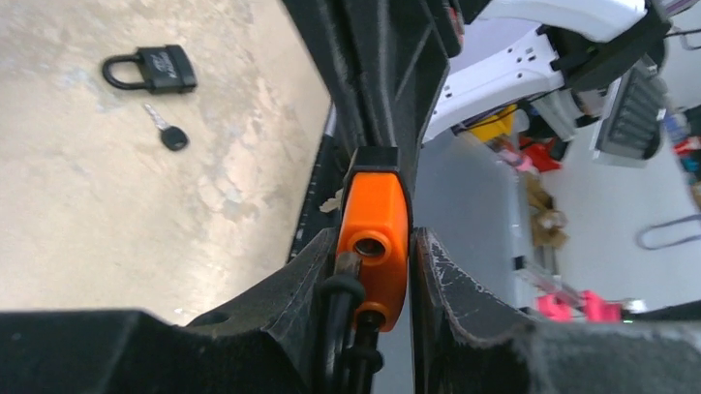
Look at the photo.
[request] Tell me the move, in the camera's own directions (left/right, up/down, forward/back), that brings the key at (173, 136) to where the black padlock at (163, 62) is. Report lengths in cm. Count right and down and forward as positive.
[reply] -1.4, -8.4, 0.3
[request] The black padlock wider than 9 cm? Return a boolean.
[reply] False
